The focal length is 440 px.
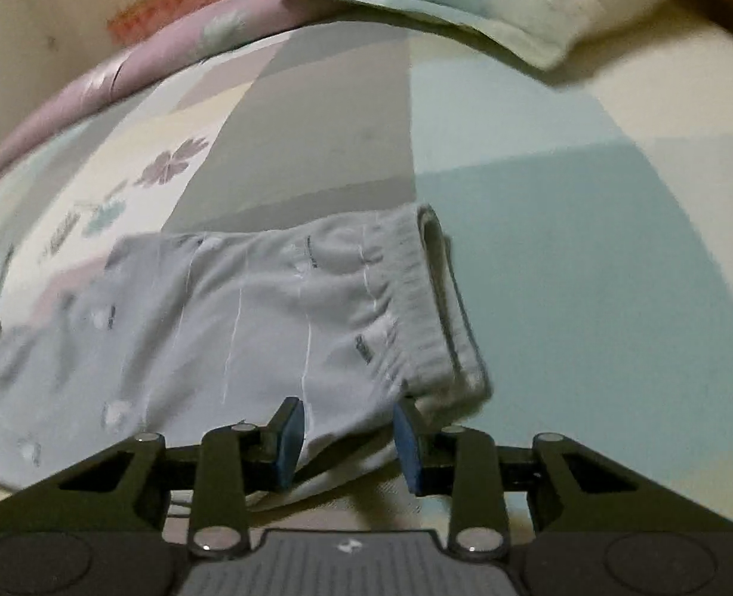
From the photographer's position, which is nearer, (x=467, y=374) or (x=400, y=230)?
(x=467, y=374)

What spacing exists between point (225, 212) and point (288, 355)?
0.19 m

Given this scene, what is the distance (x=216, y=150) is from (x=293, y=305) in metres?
0.31

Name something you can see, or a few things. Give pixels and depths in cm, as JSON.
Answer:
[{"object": "bed", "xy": [604, 255], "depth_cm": 21.9}]

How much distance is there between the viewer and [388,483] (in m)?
0.18

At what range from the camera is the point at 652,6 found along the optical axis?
38.8 centimetres

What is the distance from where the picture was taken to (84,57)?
86.02 inches

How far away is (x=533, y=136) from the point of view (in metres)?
0.31

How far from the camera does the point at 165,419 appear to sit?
0.750 feet

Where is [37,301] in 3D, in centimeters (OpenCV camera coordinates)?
(-36.2, 0.1, 39.2)

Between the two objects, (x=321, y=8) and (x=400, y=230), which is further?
(x=321, y=8)

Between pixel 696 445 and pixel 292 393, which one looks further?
pixel 292 393

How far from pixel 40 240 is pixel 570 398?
65.4 cm

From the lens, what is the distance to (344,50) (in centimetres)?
58.7

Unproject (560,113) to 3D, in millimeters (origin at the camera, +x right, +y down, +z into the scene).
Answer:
(164, -155, 327)

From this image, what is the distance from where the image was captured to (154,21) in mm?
2088

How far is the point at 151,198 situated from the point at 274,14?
607 mm

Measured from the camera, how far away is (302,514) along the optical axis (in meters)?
0.17
